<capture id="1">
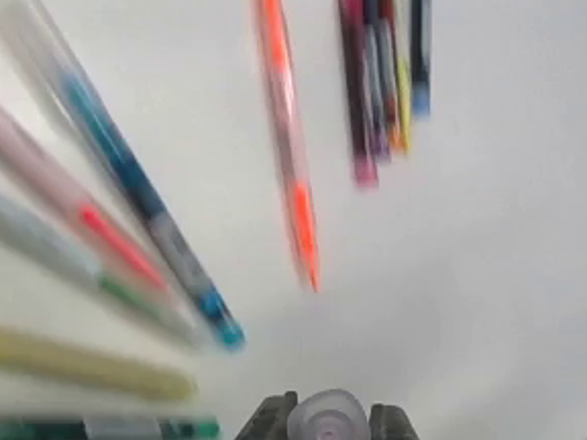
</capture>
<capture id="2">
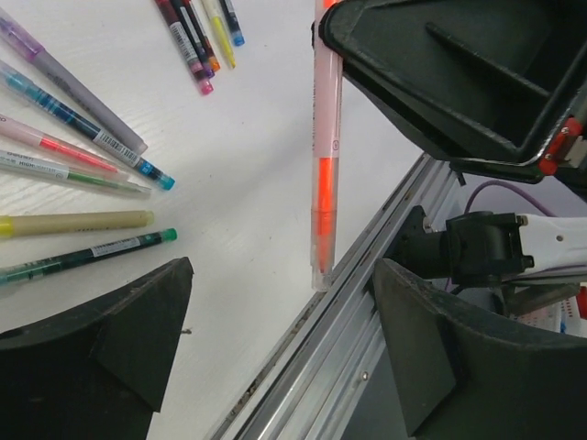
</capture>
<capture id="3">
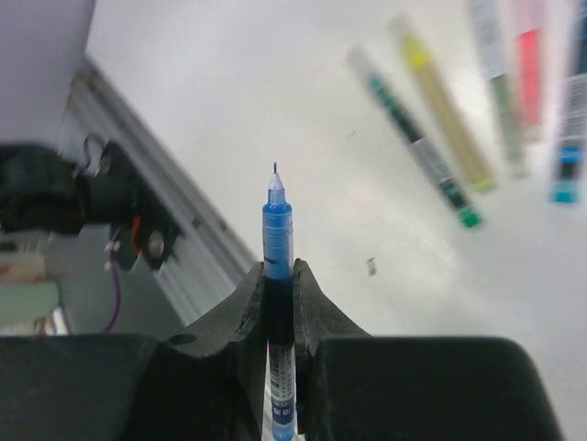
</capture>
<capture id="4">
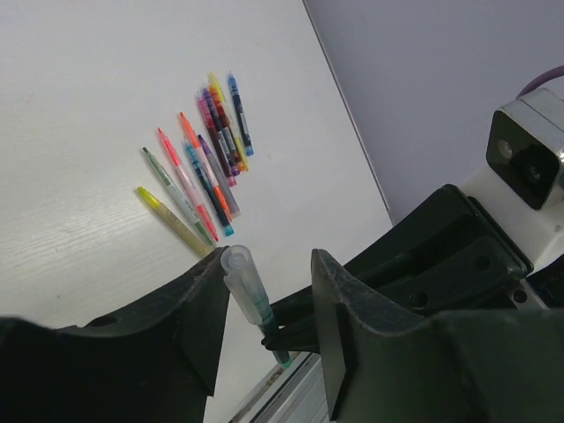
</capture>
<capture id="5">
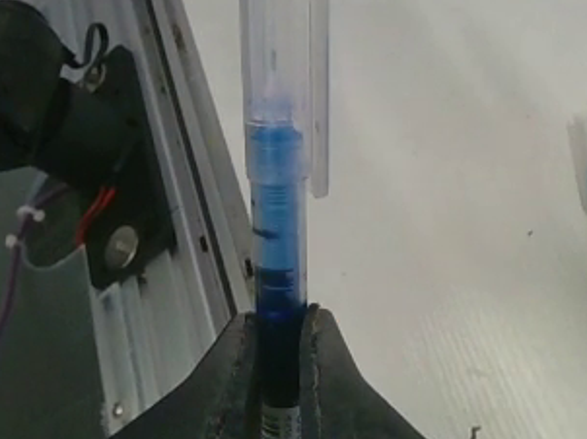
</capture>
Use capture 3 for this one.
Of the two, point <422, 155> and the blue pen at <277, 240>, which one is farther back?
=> Point <422, 155>
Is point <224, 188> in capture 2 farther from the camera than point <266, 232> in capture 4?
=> Nope
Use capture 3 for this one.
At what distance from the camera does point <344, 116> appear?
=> Roughly 25.3 cm
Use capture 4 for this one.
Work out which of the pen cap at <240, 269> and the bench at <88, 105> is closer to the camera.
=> The pen cap
